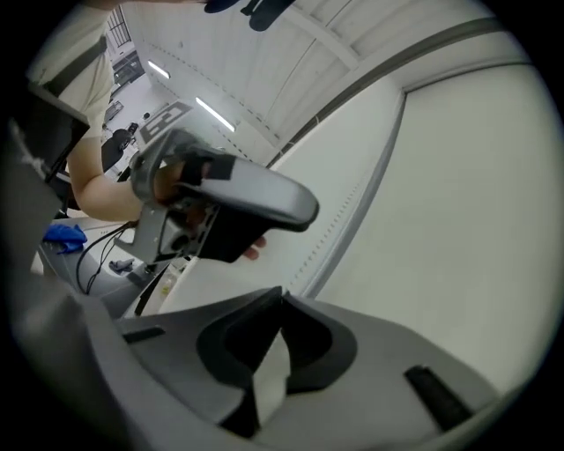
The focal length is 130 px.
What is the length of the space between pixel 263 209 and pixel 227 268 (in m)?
0.13

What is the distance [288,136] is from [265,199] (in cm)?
210.3

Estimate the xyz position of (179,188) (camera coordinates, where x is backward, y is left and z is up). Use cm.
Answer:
(-9.2, 8.5, 3.0)

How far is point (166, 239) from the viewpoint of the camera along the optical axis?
8.6 centimetres

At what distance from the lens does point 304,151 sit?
0.667ft

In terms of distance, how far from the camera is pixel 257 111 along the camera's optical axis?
1.85m

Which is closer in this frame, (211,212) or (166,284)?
(211,212)

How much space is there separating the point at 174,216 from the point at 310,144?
0.728 ft

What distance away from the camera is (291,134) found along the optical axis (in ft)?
5.54

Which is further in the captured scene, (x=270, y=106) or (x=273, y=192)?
(x=270, y=106)

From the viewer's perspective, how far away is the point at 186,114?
9.573 ft

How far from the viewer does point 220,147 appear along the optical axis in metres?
3.52

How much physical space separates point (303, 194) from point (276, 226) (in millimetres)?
42

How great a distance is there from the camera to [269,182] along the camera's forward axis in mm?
88

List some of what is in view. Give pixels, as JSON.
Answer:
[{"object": "chain", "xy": [335, 220]}]

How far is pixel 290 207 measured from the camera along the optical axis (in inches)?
3.59

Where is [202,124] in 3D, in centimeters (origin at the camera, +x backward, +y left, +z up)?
(-316.2, 246.7, 305.9)

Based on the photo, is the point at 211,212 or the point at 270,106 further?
the point at 270,106
